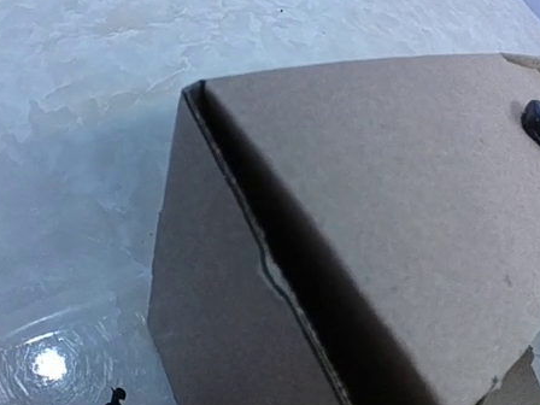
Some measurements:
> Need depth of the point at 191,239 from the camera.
7.9 cm.
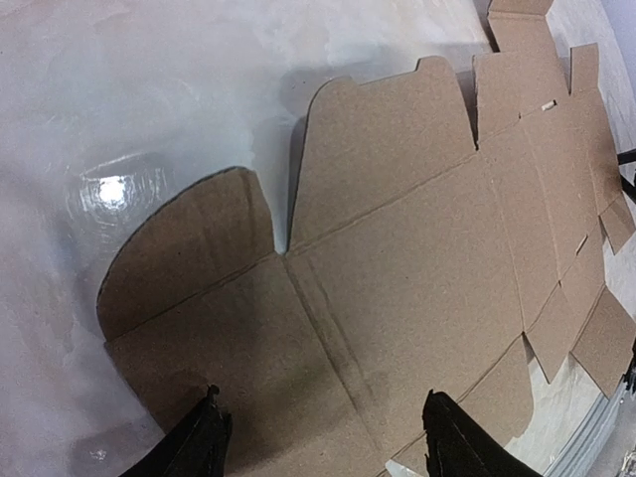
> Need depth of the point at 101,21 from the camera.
7.9 cm.
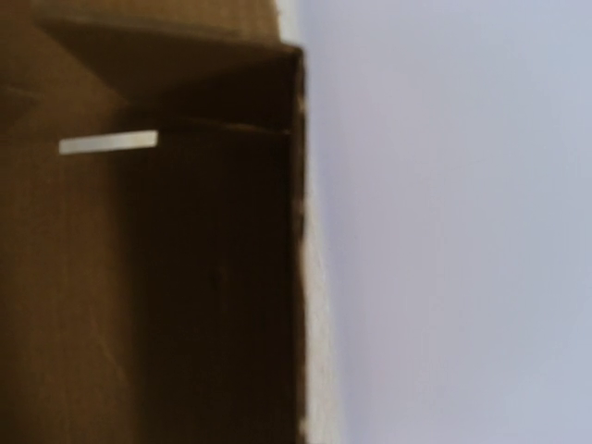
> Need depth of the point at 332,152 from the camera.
56.7 cm.
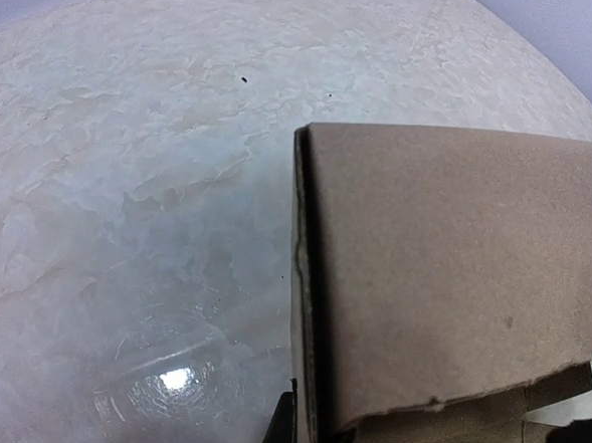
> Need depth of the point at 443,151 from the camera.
6.9 cm.
